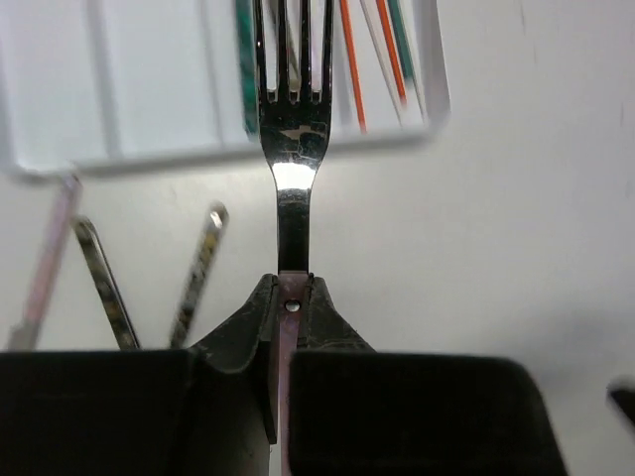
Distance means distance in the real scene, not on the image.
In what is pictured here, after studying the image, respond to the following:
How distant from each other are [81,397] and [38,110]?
34.6 centimetres

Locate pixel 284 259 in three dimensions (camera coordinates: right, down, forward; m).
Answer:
(-0.009, 0.006, 0.131)

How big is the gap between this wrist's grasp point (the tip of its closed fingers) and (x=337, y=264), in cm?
18.4

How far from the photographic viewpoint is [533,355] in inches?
13.93

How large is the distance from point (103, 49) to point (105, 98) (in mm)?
39

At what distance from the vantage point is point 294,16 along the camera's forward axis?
0.400 ft

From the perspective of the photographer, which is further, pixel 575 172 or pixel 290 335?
pixel 575 172

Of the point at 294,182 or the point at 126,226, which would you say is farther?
the point at 126,226

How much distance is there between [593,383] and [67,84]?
52.5 cm

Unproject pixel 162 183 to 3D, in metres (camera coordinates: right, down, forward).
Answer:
(-0.119, -0.047, 0.312)

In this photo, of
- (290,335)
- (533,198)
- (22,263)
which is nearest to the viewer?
(290,335)

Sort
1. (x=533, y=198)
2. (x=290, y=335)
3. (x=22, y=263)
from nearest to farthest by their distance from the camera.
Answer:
(x=290, y=335), (x=22, y=263), (x=533, y=198)

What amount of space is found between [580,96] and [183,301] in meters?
0.40

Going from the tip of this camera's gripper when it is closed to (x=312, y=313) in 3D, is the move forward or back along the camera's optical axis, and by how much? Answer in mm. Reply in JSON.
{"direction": "back", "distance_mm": 48}

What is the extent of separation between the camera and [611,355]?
1.193 feet

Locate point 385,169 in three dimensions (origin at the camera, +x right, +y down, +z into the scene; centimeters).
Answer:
(6.5, -6.3, 33.5)

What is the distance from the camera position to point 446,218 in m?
0.34

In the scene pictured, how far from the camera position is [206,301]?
1.043ft

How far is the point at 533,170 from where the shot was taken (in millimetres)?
352

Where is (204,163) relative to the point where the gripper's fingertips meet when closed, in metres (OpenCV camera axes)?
(-0.080, -0.081, 0.166)

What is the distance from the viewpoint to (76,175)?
11.92 inches

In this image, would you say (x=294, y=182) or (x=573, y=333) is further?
(x=573, y=333)

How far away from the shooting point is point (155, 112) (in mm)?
307

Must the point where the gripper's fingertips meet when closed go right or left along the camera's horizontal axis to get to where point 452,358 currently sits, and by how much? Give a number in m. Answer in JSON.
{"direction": "right", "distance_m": 0.018}

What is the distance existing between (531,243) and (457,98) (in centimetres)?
14.7

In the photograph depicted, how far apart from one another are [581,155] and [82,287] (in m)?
0.45

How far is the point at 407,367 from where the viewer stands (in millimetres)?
33
